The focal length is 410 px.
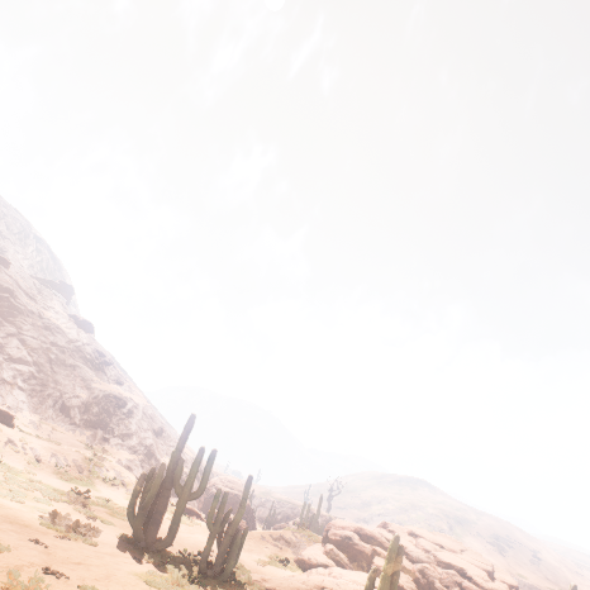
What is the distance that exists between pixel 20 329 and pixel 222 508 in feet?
136

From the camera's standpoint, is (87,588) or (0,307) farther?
(0,307)

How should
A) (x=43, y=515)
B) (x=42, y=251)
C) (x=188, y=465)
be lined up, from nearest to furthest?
(x=43, y=515)
(x=188, y=465)
(x=42, y=251)

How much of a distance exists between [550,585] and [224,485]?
5076 centimetres

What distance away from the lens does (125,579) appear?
1021cm

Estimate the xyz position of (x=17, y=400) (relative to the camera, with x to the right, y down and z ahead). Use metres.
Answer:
(-26.55, 10.19, 35.98)

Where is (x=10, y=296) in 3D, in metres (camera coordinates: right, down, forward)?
(-35.13, 0.44, 47.67)

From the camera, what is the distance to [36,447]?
24537 millimetres

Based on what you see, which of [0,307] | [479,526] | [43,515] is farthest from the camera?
[479,526]

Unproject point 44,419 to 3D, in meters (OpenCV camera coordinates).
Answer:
(-24.59, 12.36, 37.05)

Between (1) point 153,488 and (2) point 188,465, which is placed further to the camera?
(2) point 188,465

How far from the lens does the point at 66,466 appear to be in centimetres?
2417

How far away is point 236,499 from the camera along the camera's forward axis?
43065 mm

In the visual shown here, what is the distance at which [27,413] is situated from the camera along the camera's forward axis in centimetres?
3553

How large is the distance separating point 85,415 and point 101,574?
1436 inches

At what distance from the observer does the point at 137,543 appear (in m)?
14.7

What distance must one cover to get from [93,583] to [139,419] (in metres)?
41.4

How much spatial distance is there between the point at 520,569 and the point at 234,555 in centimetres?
6850

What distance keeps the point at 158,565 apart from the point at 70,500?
819 centimetres

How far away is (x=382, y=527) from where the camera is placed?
28.1 meters

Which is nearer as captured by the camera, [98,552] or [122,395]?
[98,552]

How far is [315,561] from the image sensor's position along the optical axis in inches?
865

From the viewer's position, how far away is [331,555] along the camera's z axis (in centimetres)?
2270
